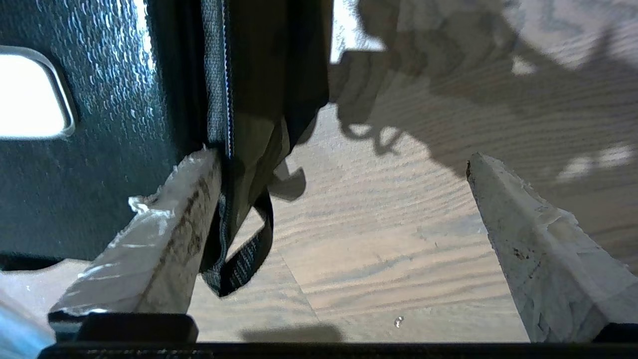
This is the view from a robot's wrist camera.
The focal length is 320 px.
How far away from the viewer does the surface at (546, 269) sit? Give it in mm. The surface at (546, 269) sits about 77 mm away.
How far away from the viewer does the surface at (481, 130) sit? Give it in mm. The surface at (481, 130) sits about 250 mm away.
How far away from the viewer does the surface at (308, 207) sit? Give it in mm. The surface at (308, 207) sits about 312 mm away.
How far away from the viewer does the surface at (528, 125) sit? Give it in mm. The surface at (528, 125) sits about 244 mm away.
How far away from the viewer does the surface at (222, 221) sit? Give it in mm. The surface at (222, 221) sits about 129 mm away.
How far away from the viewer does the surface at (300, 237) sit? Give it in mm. The surface at (300, 237) sits about 335 mm away.
